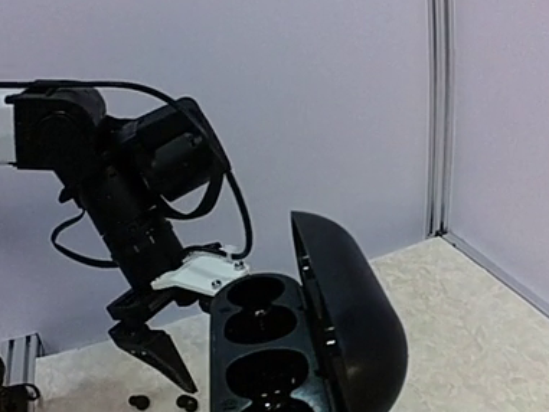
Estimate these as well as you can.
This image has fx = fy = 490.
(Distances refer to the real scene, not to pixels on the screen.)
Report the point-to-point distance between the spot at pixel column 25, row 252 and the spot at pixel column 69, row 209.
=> About 98 mm apart.
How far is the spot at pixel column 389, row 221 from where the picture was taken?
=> The depth is 861 mm.
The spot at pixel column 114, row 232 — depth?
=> The spot at pixel column 114, row 232 sits about 378 mm away.
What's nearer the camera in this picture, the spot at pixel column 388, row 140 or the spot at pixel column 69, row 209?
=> It looks like the spot at pixel column 69, row 209 is nearer.
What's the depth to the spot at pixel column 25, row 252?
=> 654 mm.
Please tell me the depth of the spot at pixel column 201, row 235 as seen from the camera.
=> About 738 mm from the camera.
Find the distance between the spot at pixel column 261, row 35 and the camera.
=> Maybe 649 mm.
